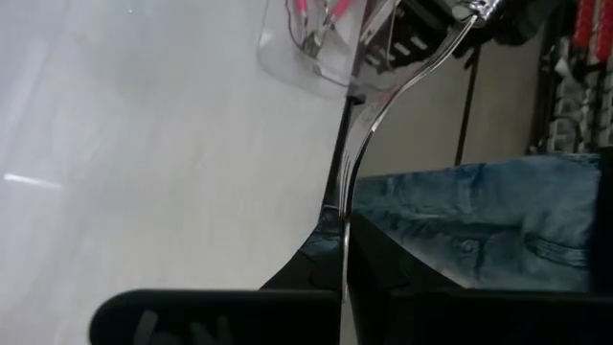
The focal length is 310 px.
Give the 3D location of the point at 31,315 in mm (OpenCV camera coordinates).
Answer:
(-264, 133, 293)

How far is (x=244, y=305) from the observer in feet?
0.11

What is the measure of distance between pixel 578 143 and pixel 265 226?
3.13 meters

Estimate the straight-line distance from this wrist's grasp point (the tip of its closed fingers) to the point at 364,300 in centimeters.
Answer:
3.7

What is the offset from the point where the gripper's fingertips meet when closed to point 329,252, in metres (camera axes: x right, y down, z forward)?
(-0.005, -0.001, -0.036)

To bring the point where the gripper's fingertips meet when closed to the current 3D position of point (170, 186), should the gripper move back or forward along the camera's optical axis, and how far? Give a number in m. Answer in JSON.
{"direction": "forward", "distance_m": 0.251}

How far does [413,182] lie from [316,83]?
2.086 ft

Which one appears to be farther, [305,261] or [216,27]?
[216,27]

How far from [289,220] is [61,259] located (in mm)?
263

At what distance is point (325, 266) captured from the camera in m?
0.07

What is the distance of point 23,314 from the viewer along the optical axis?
290mm

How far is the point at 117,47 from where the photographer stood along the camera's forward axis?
12.97 inches

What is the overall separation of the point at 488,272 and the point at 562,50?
2956 mm

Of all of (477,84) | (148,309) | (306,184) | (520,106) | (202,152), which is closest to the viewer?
(148,309)

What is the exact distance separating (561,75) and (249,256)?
342.1cm

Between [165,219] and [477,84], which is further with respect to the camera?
[477,84]

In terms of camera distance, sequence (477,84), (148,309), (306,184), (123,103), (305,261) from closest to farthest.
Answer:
1. (148,309)
2. (305,261)
3. (123,103)
4. (306,184)
5. (477,84)

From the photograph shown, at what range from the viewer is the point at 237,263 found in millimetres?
408

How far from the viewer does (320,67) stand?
47.6cm

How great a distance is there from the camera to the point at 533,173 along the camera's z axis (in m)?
0.71

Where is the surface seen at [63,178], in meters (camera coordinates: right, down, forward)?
(-0.244, 0.003, 0.305)

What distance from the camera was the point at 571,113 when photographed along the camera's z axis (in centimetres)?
260.7

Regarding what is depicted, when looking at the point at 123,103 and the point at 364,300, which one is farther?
the point at 123,103

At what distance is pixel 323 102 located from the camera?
48.3cm

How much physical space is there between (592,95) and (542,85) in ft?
1.57

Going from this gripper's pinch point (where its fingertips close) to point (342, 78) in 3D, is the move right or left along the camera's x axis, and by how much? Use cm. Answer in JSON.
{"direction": "right", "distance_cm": 4.3}

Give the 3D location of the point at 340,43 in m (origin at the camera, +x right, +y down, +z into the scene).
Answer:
(0.050, -0.211, 0.495)
